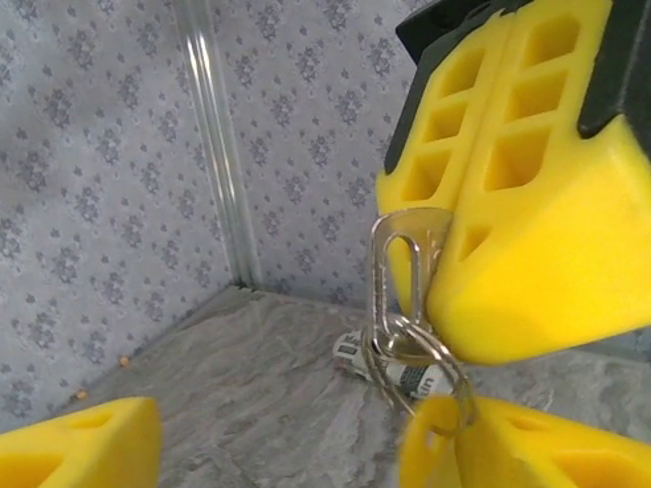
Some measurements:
depth reading for the key at pixel [398, 259]: 8.9 centimetres.
depth order the surface at [347, 42] vs the surface at [466, 140] - farther: The surface at [347, 42].
camera depth of the surface at [293, 233]: 89.3 centimetres.
camera-to-surface at [473, 307] distance: 8.0 centimetres.
depth to the surface at [377, 320]: 8.3 centimetres.
point-to-point distance the surface at [466, 140]–the key at pixel [398, 259]: 2.5 centimetres.
more distant of the surface at [263, 220] / the surface at [409, 193]: The surface at [263, 220].
